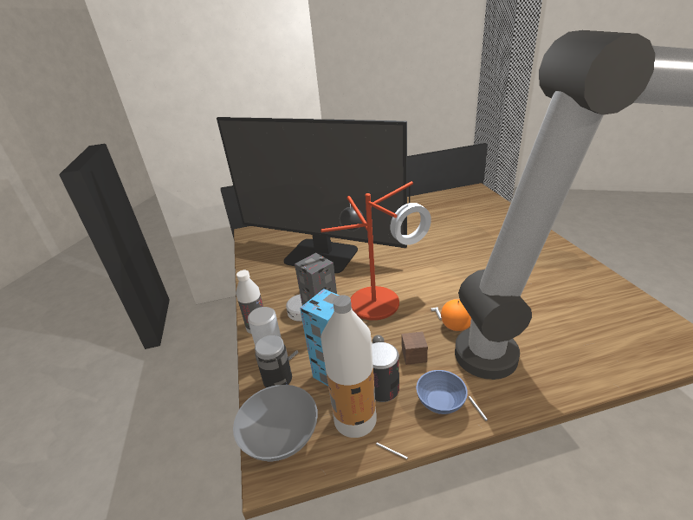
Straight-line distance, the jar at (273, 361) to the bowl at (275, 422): 4.8 inches.
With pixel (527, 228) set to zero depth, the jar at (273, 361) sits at 5.2 inches.
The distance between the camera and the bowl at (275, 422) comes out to 32.8 inches.
